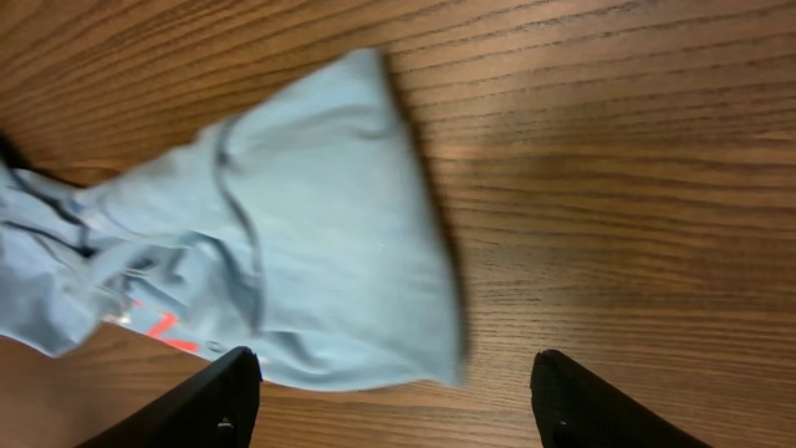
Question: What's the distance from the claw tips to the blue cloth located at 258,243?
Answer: 18.1 centimetres.

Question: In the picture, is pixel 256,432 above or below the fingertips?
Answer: Below.

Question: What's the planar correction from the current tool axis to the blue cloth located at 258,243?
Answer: 8.6 centimetres left, then 4.6 centimetres down.

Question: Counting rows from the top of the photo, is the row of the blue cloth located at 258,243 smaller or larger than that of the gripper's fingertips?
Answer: Smaller.

